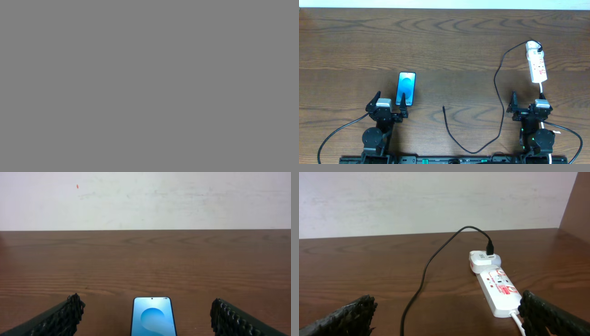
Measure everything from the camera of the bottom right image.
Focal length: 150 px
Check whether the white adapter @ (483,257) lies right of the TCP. yep
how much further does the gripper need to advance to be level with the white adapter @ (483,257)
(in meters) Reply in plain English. Roughly 0.251m ahead of the tips.
